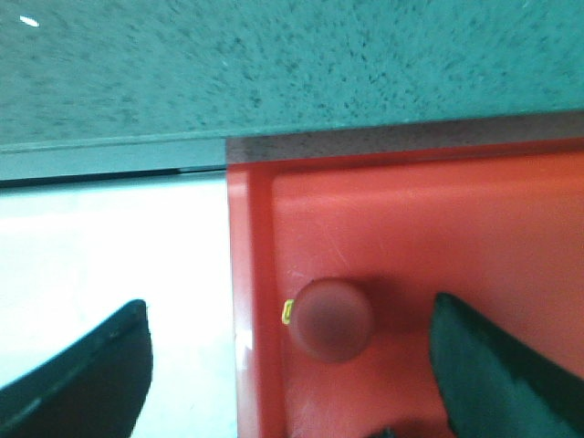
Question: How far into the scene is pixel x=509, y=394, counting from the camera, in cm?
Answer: about 7.8 cm

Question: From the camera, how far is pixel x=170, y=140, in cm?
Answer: about 19.8 cm

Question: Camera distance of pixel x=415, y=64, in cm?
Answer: about 19.7 cm

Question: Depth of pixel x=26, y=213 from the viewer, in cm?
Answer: about 29.6 cm

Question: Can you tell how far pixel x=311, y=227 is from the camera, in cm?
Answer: about 28.3 cm

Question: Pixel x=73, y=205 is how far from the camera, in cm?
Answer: about 29.5 cm

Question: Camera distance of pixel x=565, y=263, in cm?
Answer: about 27.0 cm

